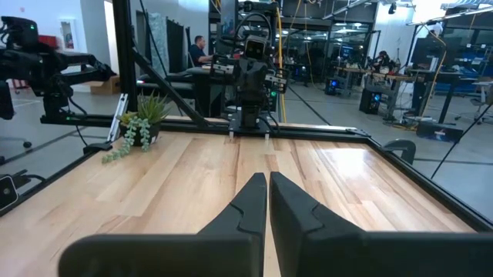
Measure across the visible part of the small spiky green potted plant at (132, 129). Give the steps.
Real size ≈ 9.1 cm
Endpoints: (120, 124), (155, 140)
Apparent size = √((155 − 120)² + (140 − 124)²) = 38 px
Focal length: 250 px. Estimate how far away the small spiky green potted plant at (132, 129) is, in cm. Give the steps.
Depth = focal length × real size ÷ apparent size = 250 × 9.1 ÷ 38 = 59.9 cm
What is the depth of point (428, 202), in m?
0.46
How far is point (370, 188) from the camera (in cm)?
50.4
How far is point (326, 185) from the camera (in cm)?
50.6
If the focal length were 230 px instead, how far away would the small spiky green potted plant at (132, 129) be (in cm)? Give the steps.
Depth = focal length × real size ÷ apparent size = 230 × 9.1 ÷ 38 = 55.1 cm
